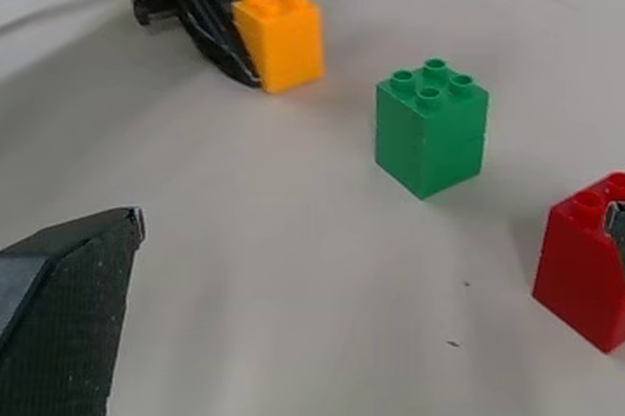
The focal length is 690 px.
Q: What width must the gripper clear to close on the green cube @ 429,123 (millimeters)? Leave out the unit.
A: 44
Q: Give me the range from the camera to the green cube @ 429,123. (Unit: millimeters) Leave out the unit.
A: 252
